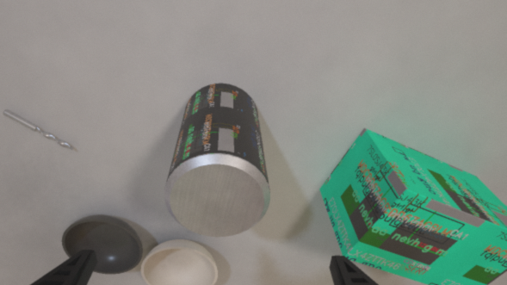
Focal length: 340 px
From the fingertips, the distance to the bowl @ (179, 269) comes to 29.9 centimetres.
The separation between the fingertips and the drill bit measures 25.2 centimetres.
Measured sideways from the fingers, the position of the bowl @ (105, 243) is 14.4 centimetres left.
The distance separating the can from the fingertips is 6.7 centimetres.
